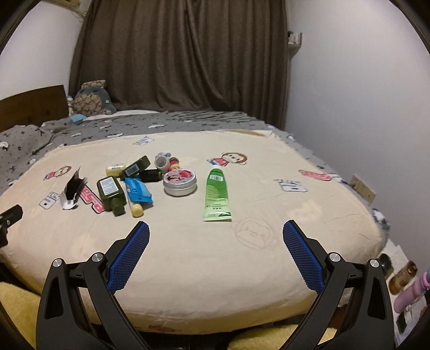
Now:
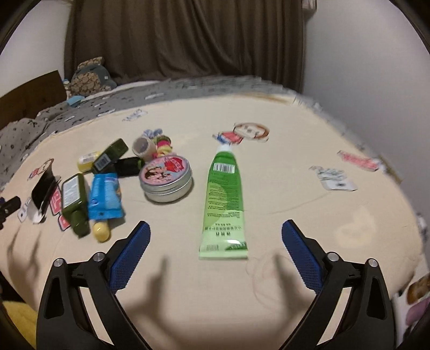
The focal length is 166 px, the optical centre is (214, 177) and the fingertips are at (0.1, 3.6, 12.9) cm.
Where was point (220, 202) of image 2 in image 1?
[214, 195]
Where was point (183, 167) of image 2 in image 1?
[191, 175]
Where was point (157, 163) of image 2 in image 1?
[174, 173]
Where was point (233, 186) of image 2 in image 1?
[222, 187]
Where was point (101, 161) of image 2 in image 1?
[131, 169]
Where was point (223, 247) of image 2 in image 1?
[217, 215]
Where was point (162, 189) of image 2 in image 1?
[180, 186]
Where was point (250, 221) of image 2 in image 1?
[232, 205]
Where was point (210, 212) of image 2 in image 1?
[208, 198]
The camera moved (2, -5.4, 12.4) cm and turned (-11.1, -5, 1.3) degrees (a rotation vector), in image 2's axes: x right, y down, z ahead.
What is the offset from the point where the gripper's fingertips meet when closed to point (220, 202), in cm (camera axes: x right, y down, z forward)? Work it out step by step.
Same point in image 1: (214, 195)
Lens distortion: small
With the camera's turn undone = (214, 195) rotated by (11.1, 5, -1.3) degrees = (229, 163)
Shift in y = 163 - 202 = -39 px
Pixels from centre = 163 - 177 = -14 px
Depth = (focal length * move down - pixels from centre * move ahead) / shift = (166 * (-5.4) - (-14) * 12.4) / (-39) = (-896.4 - (-173.6)) / (-39) = -722.8 / (-39) = 18.5 cm
Right of the camera = (x - centre x) * depth / focal length = (220 - 214) * 18.5 / 166 = 0.7 cm
Down from the camera = (y - centre y) * depth / focal length = (202 - 177) * 18.5 / 166 = 2.8 cm
Offset = (right, down, depth) - fingertips = (0.7, 2.8, 18.5) - (0.1, 3.6, 12.9) = (0.6, -0.8, 5.6) cm
Between the fingers? no
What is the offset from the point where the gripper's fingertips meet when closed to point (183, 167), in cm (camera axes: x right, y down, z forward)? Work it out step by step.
Same point in image 1: (191, 175)
Lens distortion: small
With the camera's turn undone = (191, 175) rotated by (11.1, 5, -1.3) degrees = (205, 143)
Shift in y = 143 - 167 = -24 px
Pixels from centre = 143 - 177 = -34 px
Depth = (focal length * move down - pixels from centre * move ahead) / shift = (166 * (-5.4) - (-34) * 12.4) / (-24) = (-896.4 - (-421.6)) / (-24) = -474.8 / (-24) = 19.8 cm
Right of the camera = (x - centre x) * depth / focal length = (183 - 214) * 19.8 / 166 = -3.7 cm
Down from the camera = (y - centre y) * depth / focal length = (167 - 177) * 19.8 / 166 = -1.2 cm
Offset = (right, down, depth) - fingertips = (-3.7, -1.2, 19.8) - (0.1, 3.6, 12.9) = (-3.8, -4.8, 6.9) cm
Between the fingers? no
